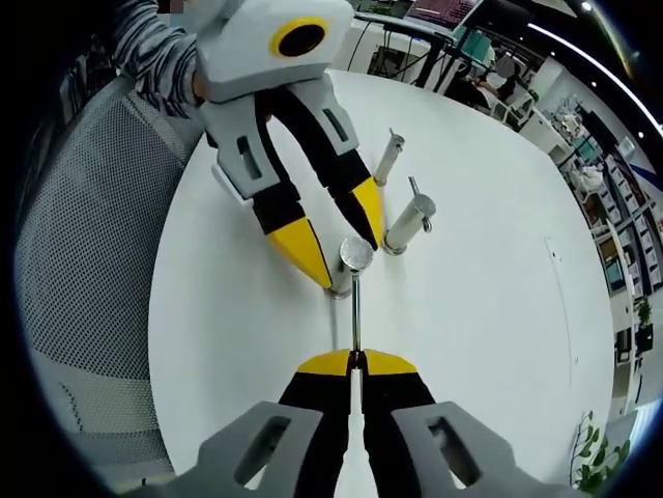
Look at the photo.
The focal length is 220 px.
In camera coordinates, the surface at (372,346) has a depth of 16.2 centimetres.
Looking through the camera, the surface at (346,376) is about 8.0 centimetres away.
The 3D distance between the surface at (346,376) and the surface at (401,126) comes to 35.3 centimetres.
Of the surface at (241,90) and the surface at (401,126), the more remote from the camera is the surface at (401,126).
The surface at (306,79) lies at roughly 10.5 centimetres from the camera.
